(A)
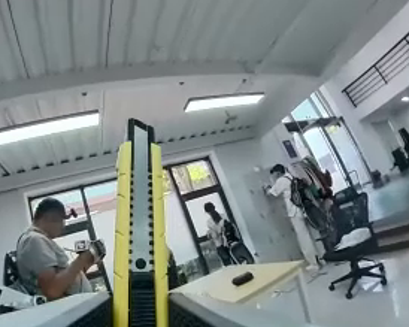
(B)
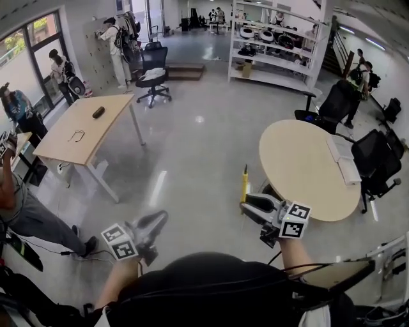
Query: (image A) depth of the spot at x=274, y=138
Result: The z-distance from the camera to the spot at x=274, y=138 is 5.6 meters.
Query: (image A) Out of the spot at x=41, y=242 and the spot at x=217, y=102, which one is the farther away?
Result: Checking the spot at x=41, y=242 against the spot at x=217, y=102, the farther from the camera turns out to be the spot at x=217, y=102.
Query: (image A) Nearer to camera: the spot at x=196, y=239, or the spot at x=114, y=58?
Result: Between the spot at x=196, y=239 and the spot at x=114, y=58, the lens is nearest to the spot at x=114, y=58.
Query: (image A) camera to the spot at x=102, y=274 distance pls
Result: The spot at x=102, y=274 is at a depth of 3.0 meters.
